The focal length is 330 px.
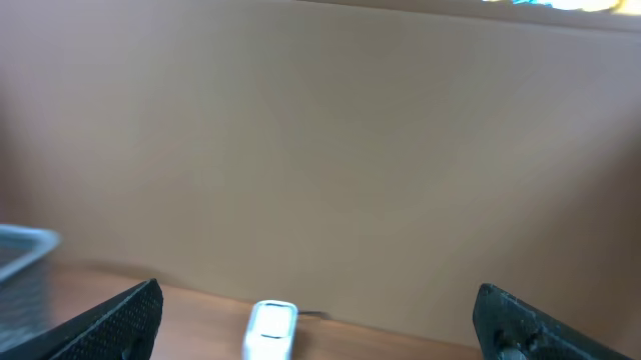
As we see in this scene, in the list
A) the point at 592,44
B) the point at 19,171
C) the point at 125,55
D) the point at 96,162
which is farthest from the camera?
the point at 19,171

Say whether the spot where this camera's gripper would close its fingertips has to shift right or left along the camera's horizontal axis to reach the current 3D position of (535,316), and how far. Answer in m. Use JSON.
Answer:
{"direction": "right", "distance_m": 0.048}

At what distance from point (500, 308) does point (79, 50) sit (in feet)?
3.003

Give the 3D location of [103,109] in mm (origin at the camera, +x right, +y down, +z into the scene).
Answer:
(-504, -164, 760)

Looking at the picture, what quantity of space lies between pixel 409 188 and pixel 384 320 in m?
0.376

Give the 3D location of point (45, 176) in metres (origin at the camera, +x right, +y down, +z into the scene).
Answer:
(-0.734, -0.007, 0.868)

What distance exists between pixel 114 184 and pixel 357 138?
635 millimetres

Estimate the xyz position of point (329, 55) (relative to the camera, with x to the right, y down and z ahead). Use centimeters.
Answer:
(2.3, -23.9, 62.6)

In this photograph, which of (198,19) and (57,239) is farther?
(57,239)

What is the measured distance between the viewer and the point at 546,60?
56.3 centimetres

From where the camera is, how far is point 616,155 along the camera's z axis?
0.599 meters

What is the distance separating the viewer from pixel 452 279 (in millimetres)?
759

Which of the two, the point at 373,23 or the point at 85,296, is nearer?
the point at 373,23

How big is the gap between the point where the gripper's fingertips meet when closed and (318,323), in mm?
833

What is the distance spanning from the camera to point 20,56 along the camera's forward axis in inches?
29.47

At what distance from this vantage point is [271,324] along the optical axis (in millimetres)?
745

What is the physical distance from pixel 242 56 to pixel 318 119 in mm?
200

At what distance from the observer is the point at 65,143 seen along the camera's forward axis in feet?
2.680

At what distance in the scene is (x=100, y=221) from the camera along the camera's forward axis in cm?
89.3

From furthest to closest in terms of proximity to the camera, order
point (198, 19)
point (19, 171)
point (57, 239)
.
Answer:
1. point (57, 239)
2. point (19, 171)
3. point (198, 19)

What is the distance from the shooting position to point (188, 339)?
0.778 metres

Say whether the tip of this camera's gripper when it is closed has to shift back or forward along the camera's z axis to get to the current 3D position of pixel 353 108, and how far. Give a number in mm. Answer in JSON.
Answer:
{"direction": "forward", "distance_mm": 560}

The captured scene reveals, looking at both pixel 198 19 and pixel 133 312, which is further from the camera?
pixel 198 19

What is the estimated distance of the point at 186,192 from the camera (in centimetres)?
80.3

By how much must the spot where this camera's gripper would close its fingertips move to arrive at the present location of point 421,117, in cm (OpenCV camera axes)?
(20.4, -15.6, 54.2)

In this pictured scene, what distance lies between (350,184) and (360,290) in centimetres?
29.0

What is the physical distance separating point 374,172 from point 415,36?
27.5 cm
